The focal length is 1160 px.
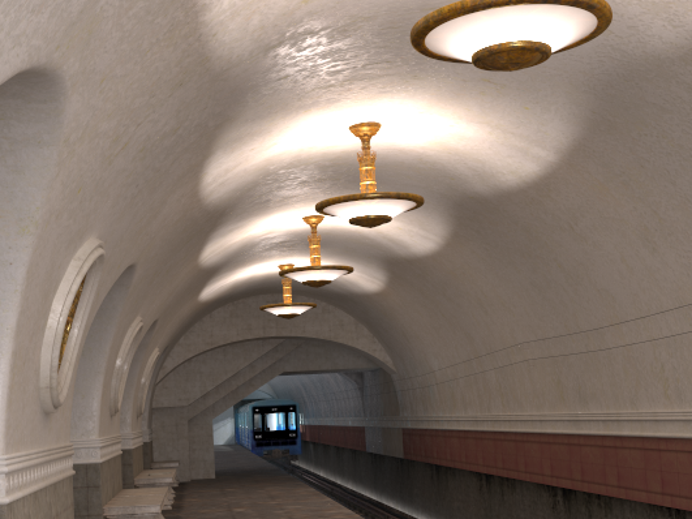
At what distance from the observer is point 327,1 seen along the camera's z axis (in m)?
7.20

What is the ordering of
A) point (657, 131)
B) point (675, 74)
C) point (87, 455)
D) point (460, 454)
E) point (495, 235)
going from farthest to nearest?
point (460, 454) > point (495, 235) > point (87, 455) > point (657, 131) > point (675, 74)

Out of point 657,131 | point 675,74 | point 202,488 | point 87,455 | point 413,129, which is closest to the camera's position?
point 675,74

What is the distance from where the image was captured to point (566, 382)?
14.3 m

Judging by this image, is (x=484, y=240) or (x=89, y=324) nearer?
(x=89, y=324)

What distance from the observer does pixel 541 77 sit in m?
9.01

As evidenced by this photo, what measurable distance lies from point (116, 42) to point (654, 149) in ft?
17.0

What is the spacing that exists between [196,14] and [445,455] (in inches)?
645

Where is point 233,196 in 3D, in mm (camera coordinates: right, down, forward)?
(-1194, -670, 12276)

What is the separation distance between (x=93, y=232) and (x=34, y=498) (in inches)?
71.0

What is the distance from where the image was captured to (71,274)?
731 centimetres

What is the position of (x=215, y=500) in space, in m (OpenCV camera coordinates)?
(-2.21, 4.09, 19.40)

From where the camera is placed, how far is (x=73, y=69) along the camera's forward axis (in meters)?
5.02

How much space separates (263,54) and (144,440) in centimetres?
1719

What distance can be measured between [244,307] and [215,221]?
11858mm

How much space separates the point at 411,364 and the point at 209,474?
6349 mm

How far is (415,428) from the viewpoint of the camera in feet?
79.2

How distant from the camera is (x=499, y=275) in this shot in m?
14.8

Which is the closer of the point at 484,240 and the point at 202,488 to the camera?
the point at 484,240

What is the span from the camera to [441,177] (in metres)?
12.6

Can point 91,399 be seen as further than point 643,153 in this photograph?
Yes

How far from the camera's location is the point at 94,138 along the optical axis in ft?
20.2

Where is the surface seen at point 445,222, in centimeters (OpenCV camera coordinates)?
(121, -45, 1436)
